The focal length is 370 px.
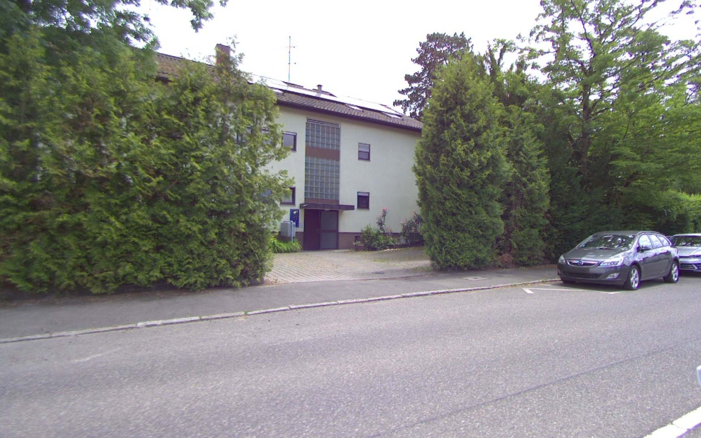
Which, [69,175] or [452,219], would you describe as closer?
[69,175]

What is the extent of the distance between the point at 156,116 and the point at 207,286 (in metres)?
3.74

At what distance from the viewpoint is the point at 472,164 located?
11.7 metres

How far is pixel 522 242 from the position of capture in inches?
534

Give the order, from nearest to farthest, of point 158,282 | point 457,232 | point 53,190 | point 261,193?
point 53,190, point 158,282, point 261,193, point 457,232

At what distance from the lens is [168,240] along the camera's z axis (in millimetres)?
8091

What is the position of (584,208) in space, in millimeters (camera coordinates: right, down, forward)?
(9652, -415, 15128)

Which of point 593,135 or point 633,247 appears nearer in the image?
point 633,247

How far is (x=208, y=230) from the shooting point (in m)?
8.24

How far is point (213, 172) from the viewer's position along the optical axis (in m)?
8.33

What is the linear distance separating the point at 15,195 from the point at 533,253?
15103 mm

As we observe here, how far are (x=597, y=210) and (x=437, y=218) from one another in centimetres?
844

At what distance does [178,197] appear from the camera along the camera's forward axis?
26.8 ft

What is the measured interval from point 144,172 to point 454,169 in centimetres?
842

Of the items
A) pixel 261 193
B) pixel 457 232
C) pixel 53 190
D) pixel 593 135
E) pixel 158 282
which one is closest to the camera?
pixel 53 190

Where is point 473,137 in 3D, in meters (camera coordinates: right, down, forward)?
(3.97, -2.55, 11.92)

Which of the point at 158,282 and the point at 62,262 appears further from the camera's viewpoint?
the point at 158,282

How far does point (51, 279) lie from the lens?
7.10m

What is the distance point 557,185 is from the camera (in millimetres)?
14667

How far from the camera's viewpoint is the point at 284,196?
958 cm

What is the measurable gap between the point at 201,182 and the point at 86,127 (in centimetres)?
228

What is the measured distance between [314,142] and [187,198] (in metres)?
12.8

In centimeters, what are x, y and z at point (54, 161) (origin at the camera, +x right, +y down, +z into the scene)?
(-559, -104, 708)
